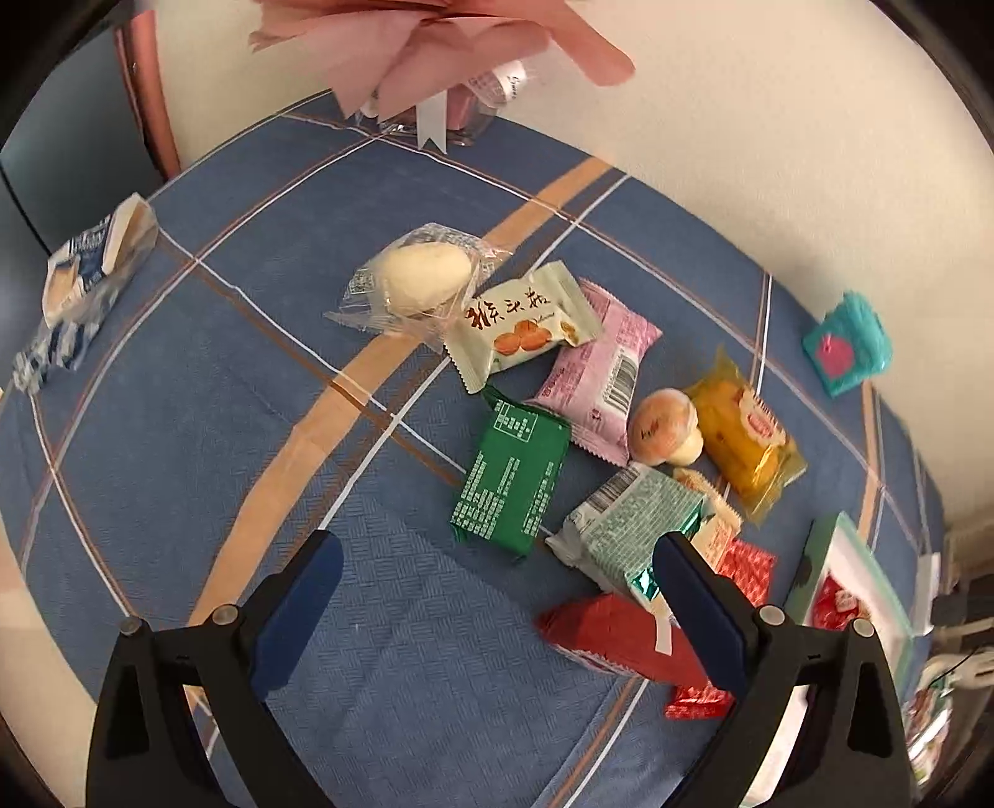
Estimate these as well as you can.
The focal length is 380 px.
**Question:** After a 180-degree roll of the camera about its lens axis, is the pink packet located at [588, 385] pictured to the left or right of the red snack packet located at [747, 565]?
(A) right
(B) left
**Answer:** (A) right

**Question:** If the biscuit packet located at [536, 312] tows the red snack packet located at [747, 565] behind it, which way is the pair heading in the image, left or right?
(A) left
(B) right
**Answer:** (A) left

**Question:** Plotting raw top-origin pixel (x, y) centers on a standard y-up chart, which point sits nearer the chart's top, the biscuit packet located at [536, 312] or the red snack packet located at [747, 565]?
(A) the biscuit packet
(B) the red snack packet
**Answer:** (B) the red snack packet

